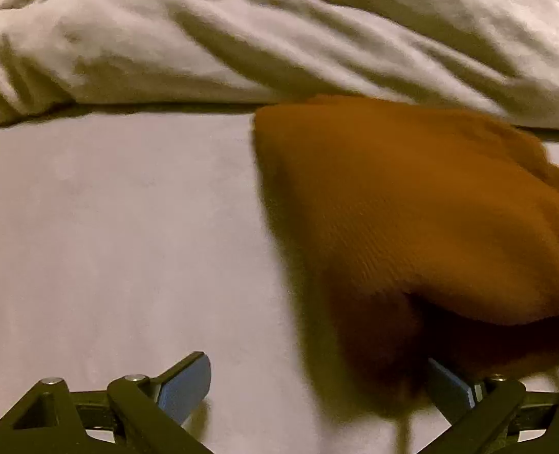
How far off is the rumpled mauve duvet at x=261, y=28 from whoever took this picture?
33.2 cm
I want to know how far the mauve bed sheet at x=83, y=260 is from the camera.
21.8 cm
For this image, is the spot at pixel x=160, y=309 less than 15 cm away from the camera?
no
